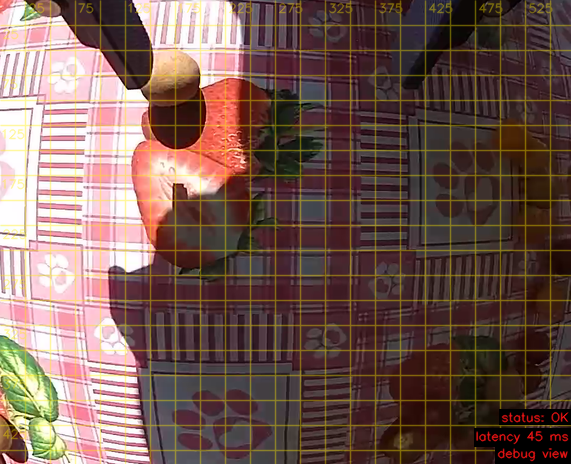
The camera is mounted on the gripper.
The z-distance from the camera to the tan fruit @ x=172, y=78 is 13 centimeters.
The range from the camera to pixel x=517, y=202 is 18 centimeters.
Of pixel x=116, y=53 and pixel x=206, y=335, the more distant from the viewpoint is pixel x=206, y=335.
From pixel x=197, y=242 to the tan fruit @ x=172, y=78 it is 7 centimeters.
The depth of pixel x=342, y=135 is 16 centimeters.
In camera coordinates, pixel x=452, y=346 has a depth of 18 centimeters.
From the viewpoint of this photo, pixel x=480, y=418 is 19 centimeters away.
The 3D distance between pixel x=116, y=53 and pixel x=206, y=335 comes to 12 centimeters.
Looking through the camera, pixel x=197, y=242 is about 16 centimeters away.
